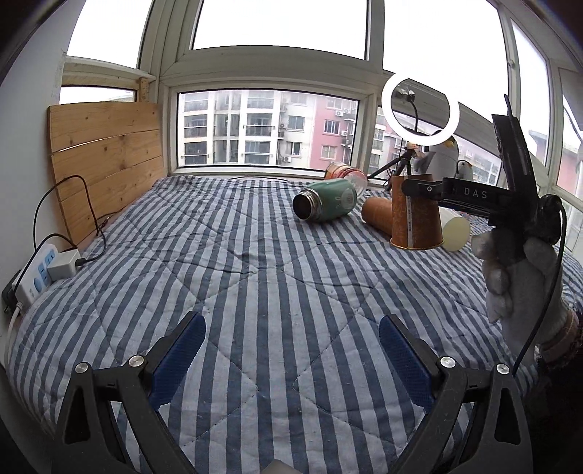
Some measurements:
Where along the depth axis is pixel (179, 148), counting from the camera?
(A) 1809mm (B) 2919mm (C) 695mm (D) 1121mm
(C) 695mm
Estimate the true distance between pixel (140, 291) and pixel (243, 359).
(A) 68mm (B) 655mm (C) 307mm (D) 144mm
(D) 144mm
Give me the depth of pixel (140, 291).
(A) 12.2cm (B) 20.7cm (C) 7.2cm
(B) 20.7cm
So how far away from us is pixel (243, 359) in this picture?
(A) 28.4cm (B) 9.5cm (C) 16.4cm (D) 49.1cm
(C) 16.4cm
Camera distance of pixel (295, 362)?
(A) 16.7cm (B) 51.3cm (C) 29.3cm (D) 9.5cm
(A) 16.7cm
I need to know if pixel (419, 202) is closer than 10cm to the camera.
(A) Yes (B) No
(B) No
